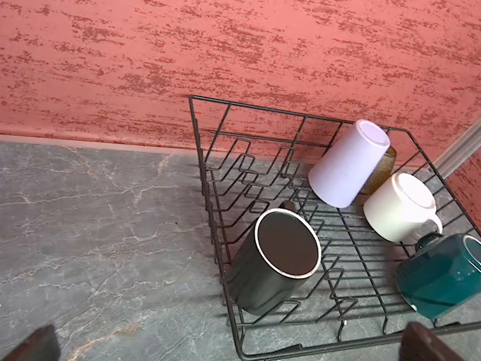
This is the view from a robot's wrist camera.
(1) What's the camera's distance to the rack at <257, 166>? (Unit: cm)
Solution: Maybe 63.4 cm.
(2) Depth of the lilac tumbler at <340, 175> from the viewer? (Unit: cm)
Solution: About 56.6 cm from the camera.
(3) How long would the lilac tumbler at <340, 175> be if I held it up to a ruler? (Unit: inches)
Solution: close to 5.7 in
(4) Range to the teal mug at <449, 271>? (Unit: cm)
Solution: Close to 46.5 cm.
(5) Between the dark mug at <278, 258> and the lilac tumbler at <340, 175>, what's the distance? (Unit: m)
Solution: 0.247 m
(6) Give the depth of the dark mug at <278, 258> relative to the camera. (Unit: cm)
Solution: 36.6 cm or so.
